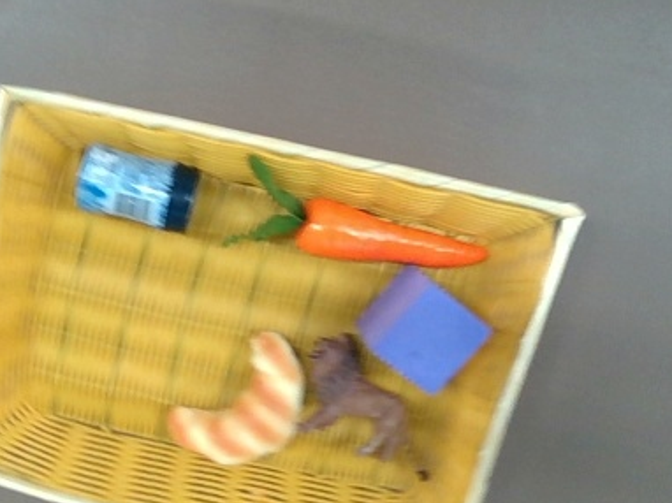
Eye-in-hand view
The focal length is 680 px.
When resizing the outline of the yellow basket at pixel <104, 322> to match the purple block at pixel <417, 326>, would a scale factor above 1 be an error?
yes
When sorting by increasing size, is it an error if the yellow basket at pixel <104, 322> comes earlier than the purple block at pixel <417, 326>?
yes
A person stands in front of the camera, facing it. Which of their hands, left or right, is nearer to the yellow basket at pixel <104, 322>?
right
